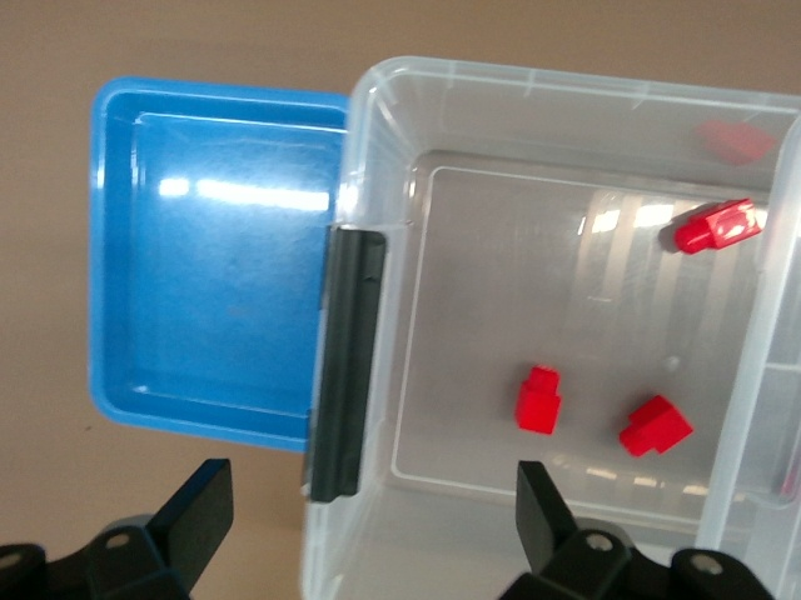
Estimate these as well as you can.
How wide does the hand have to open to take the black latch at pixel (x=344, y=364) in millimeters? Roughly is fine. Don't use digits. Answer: thirty-five millimetres
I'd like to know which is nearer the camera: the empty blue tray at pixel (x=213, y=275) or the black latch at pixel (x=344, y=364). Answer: the black latch
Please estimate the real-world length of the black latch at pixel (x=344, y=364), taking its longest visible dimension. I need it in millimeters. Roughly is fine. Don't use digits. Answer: one hundred seventy-eight millimetres
